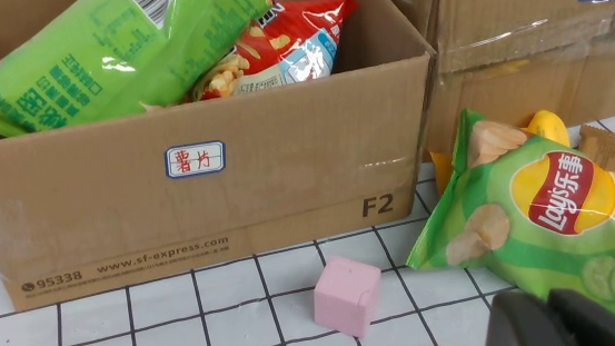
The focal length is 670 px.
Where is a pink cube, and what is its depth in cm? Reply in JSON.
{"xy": [347, 288], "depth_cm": 43.9}
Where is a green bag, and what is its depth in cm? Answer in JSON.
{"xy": [129, 49], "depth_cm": 40.0}
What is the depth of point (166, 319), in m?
0.468
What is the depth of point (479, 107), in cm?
54.4
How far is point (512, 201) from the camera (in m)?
0.438
